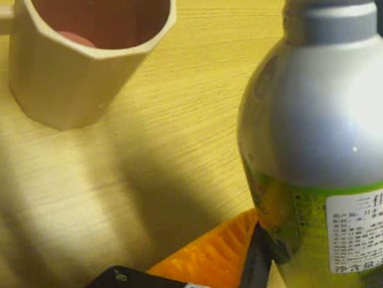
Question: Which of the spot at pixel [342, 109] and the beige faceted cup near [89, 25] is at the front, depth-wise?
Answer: The spot at pixel [342, 109]

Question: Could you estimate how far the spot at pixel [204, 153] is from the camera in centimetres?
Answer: 27.9 cm

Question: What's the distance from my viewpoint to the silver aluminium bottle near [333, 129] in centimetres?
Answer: 7.3 cm

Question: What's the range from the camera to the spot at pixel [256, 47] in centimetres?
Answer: 36.5 cm

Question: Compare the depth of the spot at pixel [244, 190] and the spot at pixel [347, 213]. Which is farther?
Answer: The spot at pixel [244, 190]

